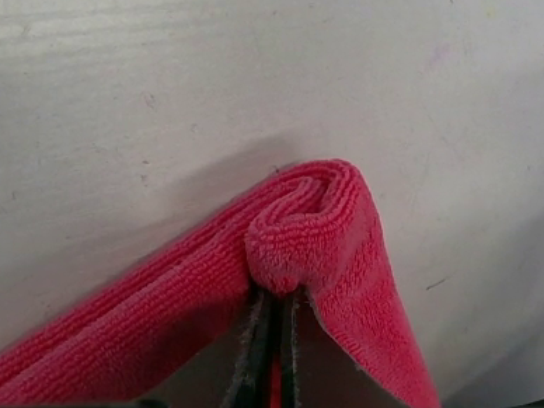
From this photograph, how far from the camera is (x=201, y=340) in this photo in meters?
0.15

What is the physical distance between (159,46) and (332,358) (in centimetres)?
8.9

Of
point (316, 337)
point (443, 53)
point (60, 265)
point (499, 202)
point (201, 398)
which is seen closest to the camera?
point (201, 398)

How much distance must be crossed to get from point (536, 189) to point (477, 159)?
0.137 ft

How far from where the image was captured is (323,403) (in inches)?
2.95

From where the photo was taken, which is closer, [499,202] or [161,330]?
[161,330]

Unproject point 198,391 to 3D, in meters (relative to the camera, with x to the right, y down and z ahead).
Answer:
(-0.011, 0.027, 0.080)

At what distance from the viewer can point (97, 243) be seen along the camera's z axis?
13.8 centimetres

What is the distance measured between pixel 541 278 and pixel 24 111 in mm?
214

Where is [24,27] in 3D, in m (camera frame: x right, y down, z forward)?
(-0.054, -0.039, 0.124)

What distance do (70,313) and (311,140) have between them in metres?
0.08

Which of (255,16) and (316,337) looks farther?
(255,16)

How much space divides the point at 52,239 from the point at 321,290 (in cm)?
6.8

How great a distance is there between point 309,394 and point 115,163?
0.08 metres

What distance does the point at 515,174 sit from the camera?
215mm

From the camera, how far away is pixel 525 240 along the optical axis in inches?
8.86

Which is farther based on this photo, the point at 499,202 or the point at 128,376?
the point at 499,202

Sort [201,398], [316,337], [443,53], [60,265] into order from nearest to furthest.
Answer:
[201,398] < [316,337] < [60,265] < [443,53]

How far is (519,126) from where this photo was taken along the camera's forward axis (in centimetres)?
21.2

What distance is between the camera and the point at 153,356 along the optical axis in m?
0.14

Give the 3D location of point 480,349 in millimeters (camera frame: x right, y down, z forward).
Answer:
(86, 61, 221)

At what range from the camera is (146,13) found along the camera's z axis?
0.14 meters

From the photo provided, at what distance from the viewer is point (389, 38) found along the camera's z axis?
0.17m
